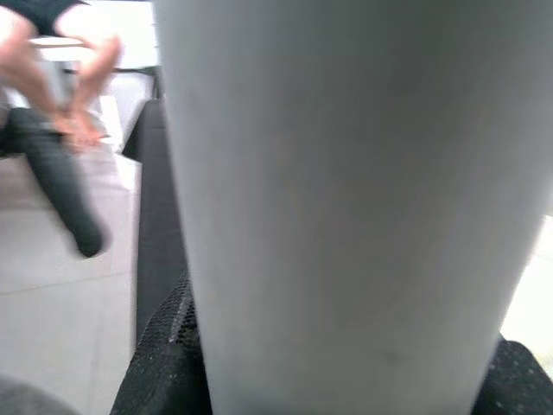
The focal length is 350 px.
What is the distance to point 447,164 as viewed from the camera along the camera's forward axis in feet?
0.155

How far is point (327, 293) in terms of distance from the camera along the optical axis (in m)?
0.054

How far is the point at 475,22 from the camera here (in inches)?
1.70

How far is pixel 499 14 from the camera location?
0.142ft

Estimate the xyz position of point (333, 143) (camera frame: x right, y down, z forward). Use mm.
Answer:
(8, -8, 48)

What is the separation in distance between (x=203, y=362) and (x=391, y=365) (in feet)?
0.106

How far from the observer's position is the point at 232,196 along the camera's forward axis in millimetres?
54

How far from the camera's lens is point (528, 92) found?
0.046m

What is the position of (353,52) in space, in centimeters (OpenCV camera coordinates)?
(1.0, -1.9, 4.5)

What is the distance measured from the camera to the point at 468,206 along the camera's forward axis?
0.161 feet

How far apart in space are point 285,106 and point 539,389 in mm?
64

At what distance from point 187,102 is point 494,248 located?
51 mm

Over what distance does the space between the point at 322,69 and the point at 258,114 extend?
10 millimetres

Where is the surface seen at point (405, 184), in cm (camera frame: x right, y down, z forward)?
(1.8, -0.3, 4.8)

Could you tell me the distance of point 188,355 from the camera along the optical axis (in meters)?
0.061

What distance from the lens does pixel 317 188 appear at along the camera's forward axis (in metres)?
0.050
